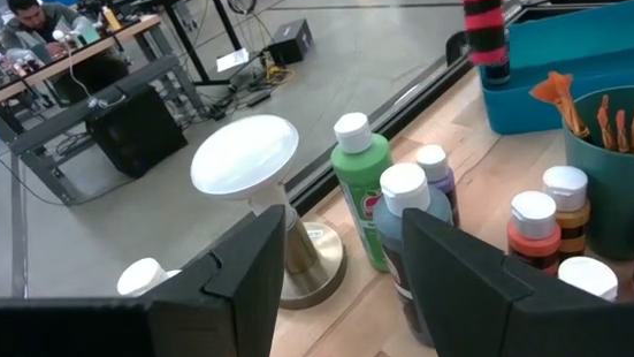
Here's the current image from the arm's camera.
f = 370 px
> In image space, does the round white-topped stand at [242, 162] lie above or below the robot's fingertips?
Above
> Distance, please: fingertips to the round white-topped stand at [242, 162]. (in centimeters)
19.4 cm
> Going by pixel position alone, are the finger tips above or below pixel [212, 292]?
Above
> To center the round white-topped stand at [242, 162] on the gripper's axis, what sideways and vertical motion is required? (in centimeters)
Left 6.4 cm / down 4.9 cm
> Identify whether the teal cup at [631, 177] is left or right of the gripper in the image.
Right
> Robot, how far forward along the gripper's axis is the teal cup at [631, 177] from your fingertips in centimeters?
12.8 cm
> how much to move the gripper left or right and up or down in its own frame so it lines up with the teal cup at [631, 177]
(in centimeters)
Right 20.1 cm / down 4.1 cm
